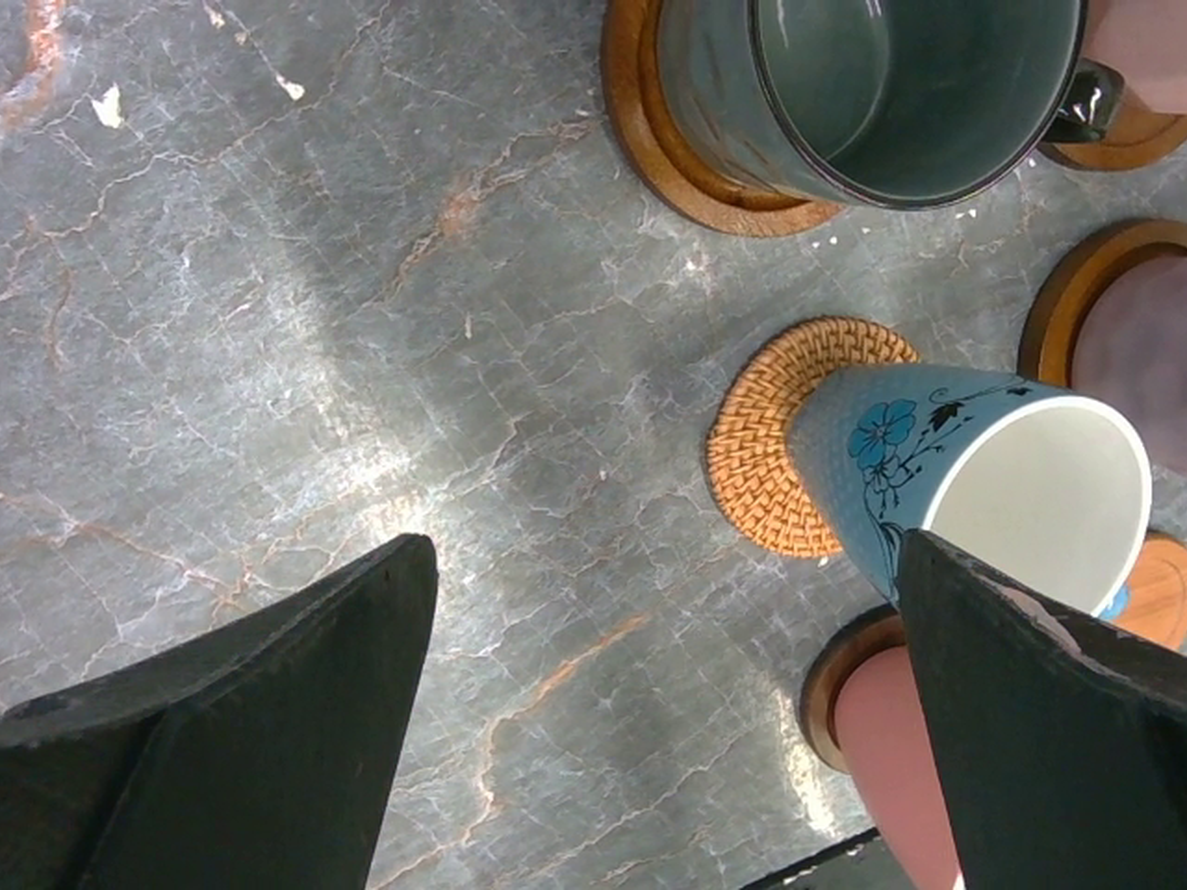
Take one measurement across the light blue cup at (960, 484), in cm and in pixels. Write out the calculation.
Physical span ≈ 10.8 cm
Endpoints: (799, 473), (1150, 499)
Span in the image = sqrt((1150 - 799)^2 + (499 - 473)^2) = 352 px
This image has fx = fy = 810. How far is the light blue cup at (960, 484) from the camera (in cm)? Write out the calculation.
Distance = focal length * physical span / span in the image = 810 * 10.8 / 352 = 24.9 cm
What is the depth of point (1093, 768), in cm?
8.0
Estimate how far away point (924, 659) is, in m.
0.133
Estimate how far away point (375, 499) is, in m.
0.276
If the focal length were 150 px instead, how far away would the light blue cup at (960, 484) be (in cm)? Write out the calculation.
Distance = focal length * physical span / span in the image = 150 * 10.8 / 352 = 4.6 cm
